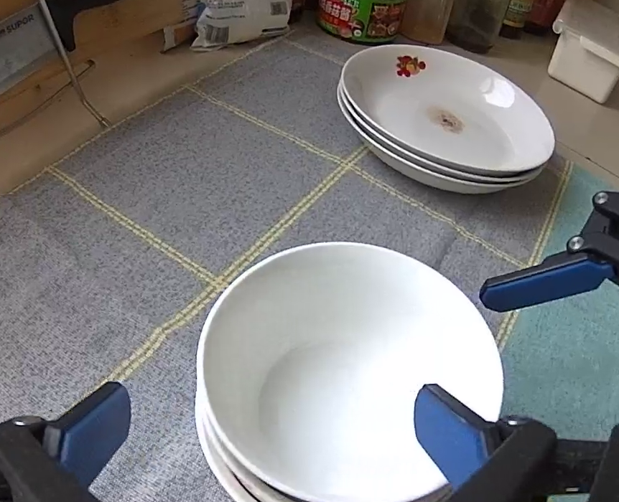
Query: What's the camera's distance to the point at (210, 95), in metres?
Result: The z-distance from the camera to the point at (210, 95) is 0.440 metres.
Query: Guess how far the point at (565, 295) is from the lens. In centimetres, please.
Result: The point at (565, 295) is at a depth of 19.7 centimetres.
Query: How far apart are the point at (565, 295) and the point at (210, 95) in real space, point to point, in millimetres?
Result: Going straight from the point at (565, 295) to the point at (210, 95) covers 342 millimetres.
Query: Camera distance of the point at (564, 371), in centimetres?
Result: The z-distance from the camera to the point at (564, 371) is 30.6 centimetres.
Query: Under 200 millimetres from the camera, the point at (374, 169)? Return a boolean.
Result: False
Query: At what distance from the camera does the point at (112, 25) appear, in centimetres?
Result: Looking through the camera, the point at (112, 25) is about 36.9 centimetres away.
